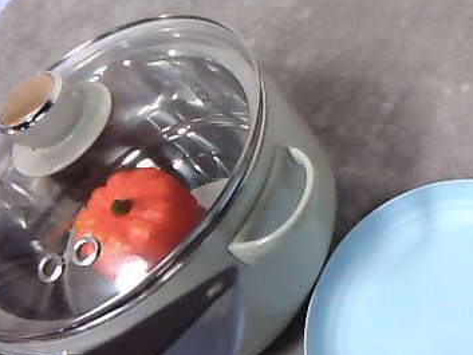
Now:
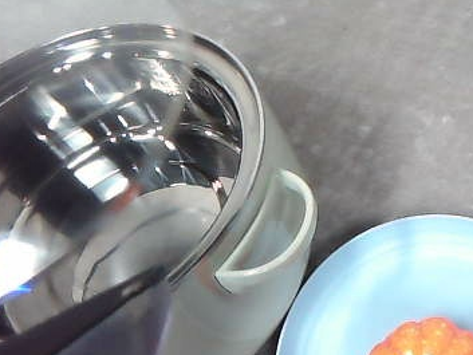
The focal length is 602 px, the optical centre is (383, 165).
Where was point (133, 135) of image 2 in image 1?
[166, 137]
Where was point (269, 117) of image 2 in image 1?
[278, 97]
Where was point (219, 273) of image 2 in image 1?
[231, 246]
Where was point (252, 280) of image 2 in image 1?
[262, 249]
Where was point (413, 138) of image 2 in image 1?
[434, 109]
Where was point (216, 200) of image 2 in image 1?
hidden
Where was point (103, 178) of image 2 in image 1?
hidden
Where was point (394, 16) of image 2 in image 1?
out of view
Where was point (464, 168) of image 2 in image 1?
out of view
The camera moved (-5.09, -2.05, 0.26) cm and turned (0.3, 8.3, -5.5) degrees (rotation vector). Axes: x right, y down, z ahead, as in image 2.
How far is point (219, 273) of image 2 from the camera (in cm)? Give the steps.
In image 1: (231, 246)
Lens distortion: small
Corrected for the turn = (231, 246) rotated by (-0.3, -8.3, 5.5) degrees = (126, 233)
Shift in x = 126 - 219 = -93 px
Pixels from centre = 126 - 383 = -257 px
Depth = (focal length * move right - pixels from centre * move ahead) / shift = (602 * (-5.09) - (-257) * 0.26) / (-93) = (-3064.18 - (-66.82)) / (-93) = -2997.36 / (-93) = 32.2 cm
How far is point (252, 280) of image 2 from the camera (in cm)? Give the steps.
In image 1: (262, 249)
Lens distortion: small
Corrected for the turn = (262, 249) rotated by (-0.3, -8.3, 5.5) degrees = (160, 239)
Shift in x = 160 - 252 = -92 px
Pixels from centre = 160 - 383 = -223 px
Depth = (focal length * move right - pixels from centre * move ahead) / shift = (602 * (-5.09) - (-223) * 0.26) / (-92) = (-3064.18 - (-57.98)) / (-92) = -3006.2 / (-92) = 32.7 cm
